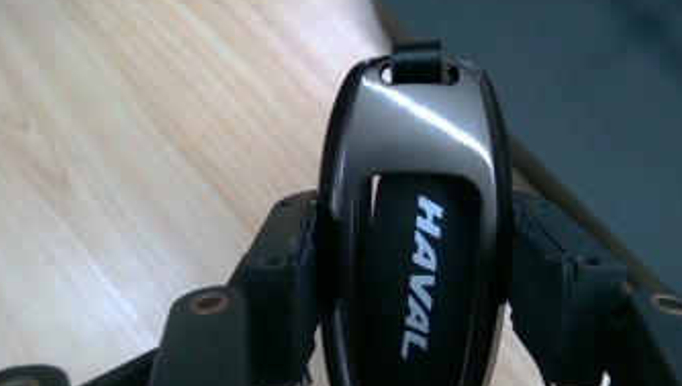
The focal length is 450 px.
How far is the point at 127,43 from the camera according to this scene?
0.238 meters

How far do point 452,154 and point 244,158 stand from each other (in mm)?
152

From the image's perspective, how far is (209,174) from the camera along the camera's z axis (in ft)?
0.721

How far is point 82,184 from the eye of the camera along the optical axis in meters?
0.230

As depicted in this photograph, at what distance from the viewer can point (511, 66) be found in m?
0.203

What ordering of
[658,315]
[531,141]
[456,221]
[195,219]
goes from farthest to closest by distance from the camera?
[195,219] > [531,141] > [456,221] > [658,315]

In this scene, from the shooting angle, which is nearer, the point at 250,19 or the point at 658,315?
the point at 658,315

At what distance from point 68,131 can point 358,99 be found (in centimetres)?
20.7

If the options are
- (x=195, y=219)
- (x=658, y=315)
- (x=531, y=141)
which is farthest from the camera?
(x=195, y=219)

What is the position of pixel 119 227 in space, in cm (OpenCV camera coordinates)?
(-10.7, 1.7, 22.3)

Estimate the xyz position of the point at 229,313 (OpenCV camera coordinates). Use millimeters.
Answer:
(-16, 17, 65)

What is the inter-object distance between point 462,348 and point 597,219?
13.4 cm

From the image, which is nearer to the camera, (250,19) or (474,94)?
(474,94)

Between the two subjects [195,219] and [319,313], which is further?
[195,219]

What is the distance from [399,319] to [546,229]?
0.107ft

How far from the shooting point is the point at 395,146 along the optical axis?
0.275 feet

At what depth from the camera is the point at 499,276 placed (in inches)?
3.33

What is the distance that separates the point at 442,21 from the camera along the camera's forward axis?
0.212m

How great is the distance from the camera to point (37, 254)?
0.750 feet

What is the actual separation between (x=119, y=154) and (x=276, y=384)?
0.192 metres

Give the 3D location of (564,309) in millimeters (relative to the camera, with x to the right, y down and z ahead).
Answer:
(35, 18, 67)

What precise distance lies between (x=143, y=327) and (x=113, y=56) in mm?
139

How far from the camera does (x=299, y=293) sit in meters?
0.074
